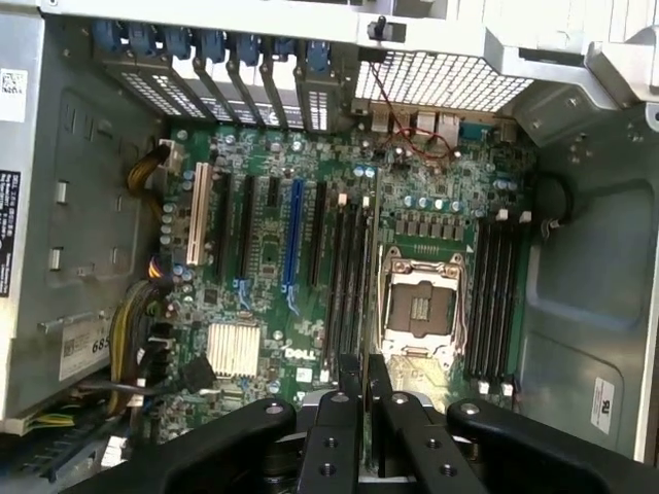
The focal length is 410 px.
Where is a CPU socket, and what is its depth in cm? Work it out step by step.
Pixel: (419, 292)
Endpoints: (414, 355), (421, 261)
Size in the image = √((421 - 414)² + (355 - 261)²) = 94 px
Real size ≈ 8.1 cm
Distance from the camera = focal length · real size / size in the image = 410 · 8.1 / 94 = 35.3 cm
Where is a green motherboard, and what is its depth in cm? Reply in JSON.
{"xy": [293, 215], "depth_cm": 34.4}
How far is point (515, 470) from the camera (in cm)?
9.1
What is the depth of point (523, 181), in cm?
35.3
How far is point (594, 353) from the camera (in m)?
0.25
